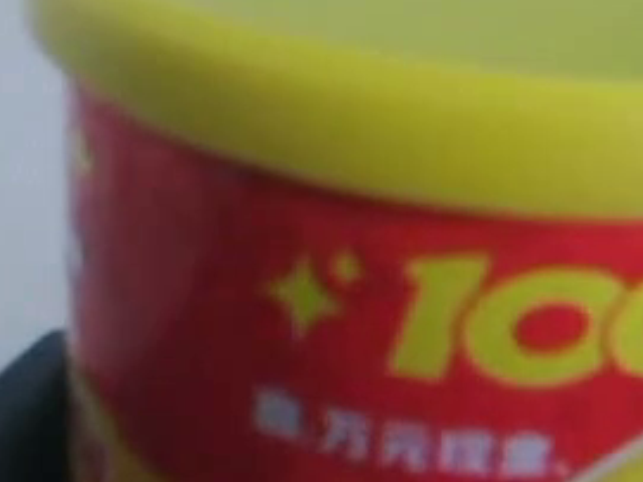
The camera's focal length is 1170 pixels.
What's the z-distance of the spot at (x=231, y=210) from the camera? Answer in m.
0.073 metres
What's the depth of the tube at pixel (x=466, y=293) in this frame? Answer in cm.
7.1 centimetres
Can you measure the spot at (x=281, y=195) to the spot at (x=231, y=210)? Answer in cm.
0.4 centimetres
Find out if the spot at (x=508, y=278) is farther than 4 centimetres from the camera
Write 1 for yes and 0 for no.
1
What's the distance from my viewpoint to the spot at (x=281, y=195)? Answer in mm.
71 millimetres
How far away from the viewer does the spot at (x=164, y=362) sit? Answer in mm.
82 millimetres
